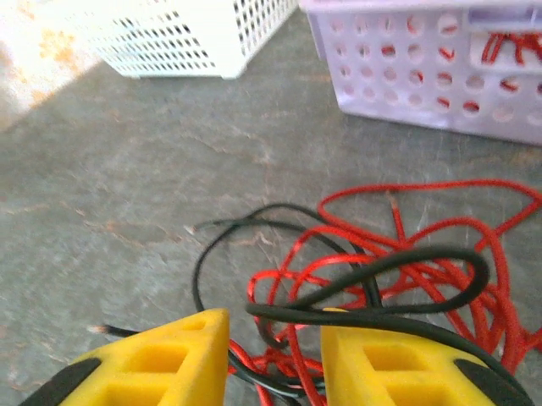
Operator: Need depth of the point at (211, 221) from the camera.
A: 101mm
B: 214mm
Robot: B: 214mm
Operator: Need depth of the point at (500, 381) from the camera.
A: 27mm
B: 57mm
Robot: B: 57mm
Operator: Need depth of the point at (235, 142) from the camera.
A: 261mm
B: 515mm
C: 186mm
D: 366mm
Robot: A: 261mm
Operator: Need depth of the point at (272, 345) from the camera.
A: 90mm
B: 59mm
C: 138mm
D: 211mm
Robot: C: 138mm
Operator: Need depth of the point at (494, 270) from the camera.
A: 143mm
B: 243mm
Robot: A: 143mm
Operator: Need depth of the point at (497, 235) from the camera.
A: 148mm
B: 271mm
C: 496mm
Robot: A: 148mm
